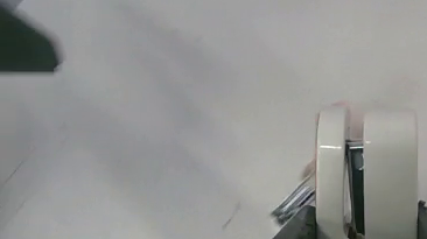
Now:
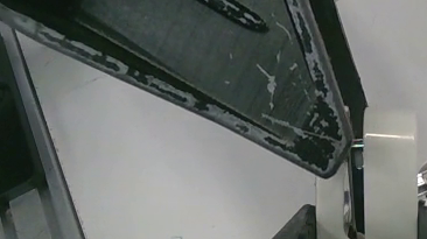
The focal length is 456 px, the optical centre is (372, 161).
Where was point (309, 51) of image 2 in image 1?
moved
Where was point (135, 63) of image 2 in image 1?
moved
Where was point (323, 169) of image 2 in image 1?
moved
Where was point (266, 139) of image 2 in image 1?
moved
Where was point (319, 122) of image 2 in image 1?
moved
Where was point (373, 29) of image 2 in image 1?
[237, 53]
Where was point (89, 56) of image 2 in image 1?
moved
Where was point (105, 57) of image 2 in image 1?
moved
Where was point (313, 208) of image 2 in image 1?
on the gripper
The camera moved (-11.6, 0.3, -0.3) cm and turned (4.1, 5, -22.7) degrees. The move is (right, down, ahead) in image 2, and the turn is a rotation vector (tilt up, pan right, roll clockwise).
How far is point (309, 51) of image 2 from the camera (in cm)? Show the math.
In image 1: it moved, so can't triangulate
Estimated depth ≈ 10.2 cm
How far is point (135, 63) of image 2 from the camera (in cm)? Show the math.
In image 1: it moved, so can't triangulate
Estimated depth ≈ 9.8 cm
